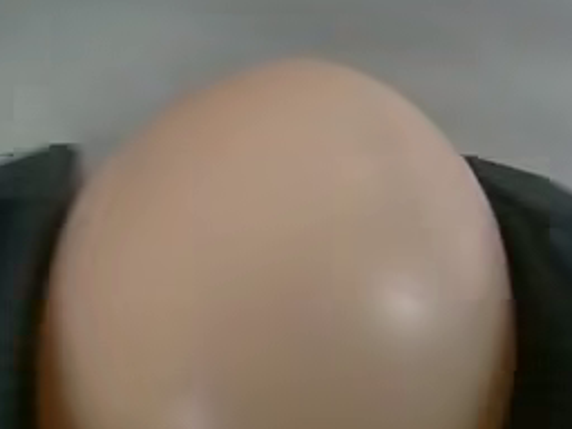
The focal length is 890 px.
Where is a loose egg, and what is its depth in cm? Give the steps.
Pixel: (269, 334)
Edge pixels: (43, 342), (512, 342)
Size in pixels = 512 − 43 = 469 px
Real size ≈ 3.8 cm
Depth = focal length × real size / size in pixels = 890 × 3.8 / 469 = 7.2 cm
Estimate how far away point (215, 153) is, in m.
0.08
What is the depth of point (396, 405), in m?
0.07
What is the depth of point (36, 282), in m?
0.07
